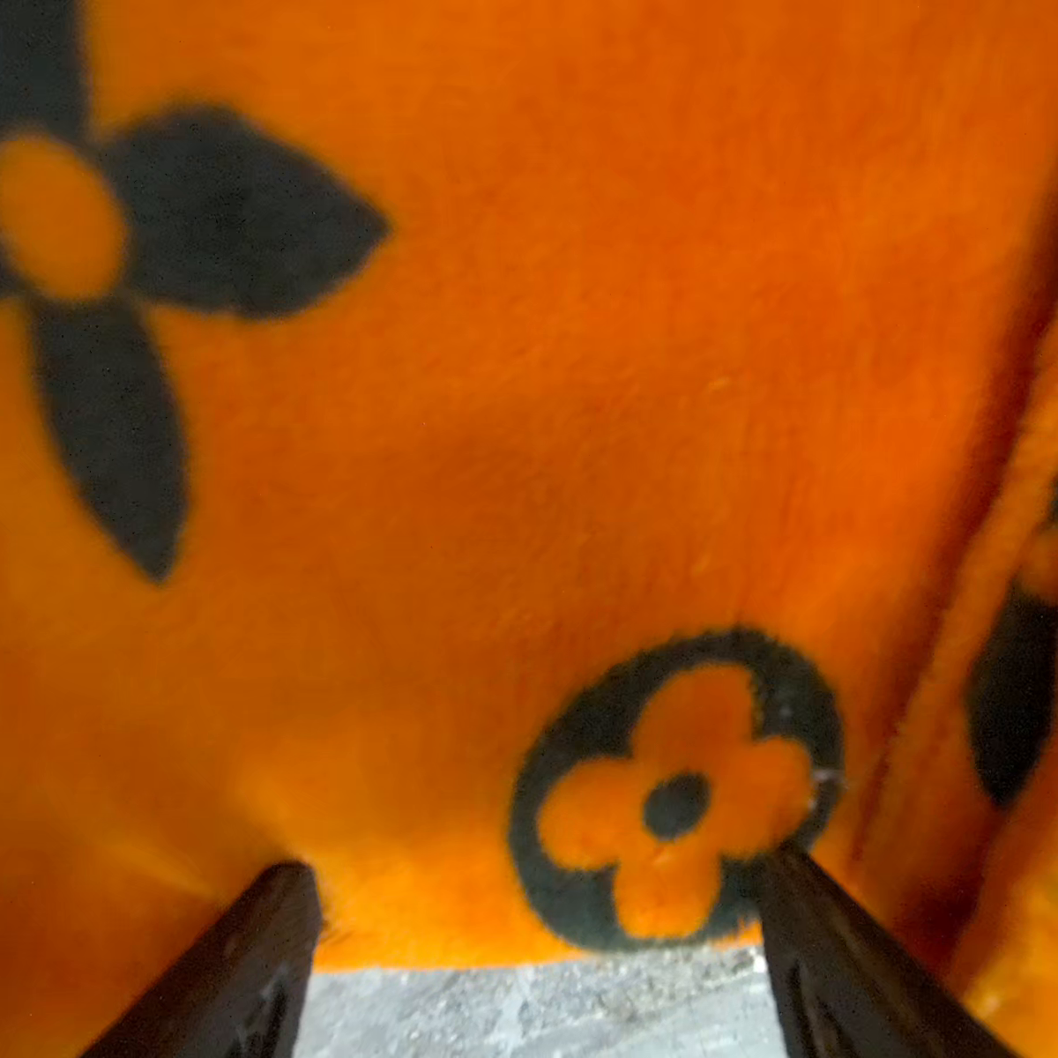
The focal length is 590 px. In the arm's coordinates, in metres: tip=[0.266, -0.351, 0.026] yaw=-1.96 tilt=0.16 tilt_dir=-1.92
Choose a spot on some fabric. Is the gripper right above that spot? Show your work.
Fabric: at (497, 457)
Where the gripper would land: (546, 864)
Offset right in the picture ≈ -0.005 m
Offset up in the picture ≈ 0.064 m
Picture right, in the arm's axes = (cos(yaw), sin(yaw)) = (cos(-1.96), sin(-1.96)) = (-0.379, -0.925)
Picture up, in the arm's axes = (-sin(yaw), cos(yaw)) = (0.925, -0.379)
Move = offset right × picture right + offset up × picture up = -0.005 × (-0.379, -0.925) + 0.064 × (0.925, -0.379) = (0.061, -0.020) m
New position = tip + move = (0.266, -0.351) + (0.061, -0.020) = (0.327, -0.371) m
Distance to move = √(0.061² + (-0.020)²) = 0.064 m
Lined up (within 0.02 m)? 0.064 ≥ 0.02, so no
